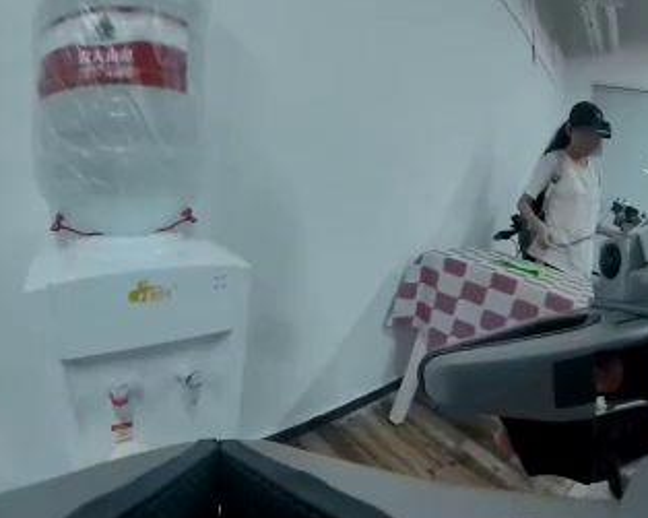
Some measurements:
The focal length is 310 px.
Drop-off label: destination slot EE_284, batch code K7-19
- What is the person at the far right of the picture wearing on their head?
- A black cap
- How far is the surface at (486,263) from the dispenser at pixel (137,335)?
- 1.137 m
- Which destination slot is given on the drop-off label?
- EE_284
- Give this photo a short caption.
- Water dispenser in a white-walled room
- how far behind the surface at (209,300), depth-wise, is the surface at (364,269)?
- 0.686 m
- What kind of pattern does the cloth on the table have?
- The cloth has a checkered pattern.
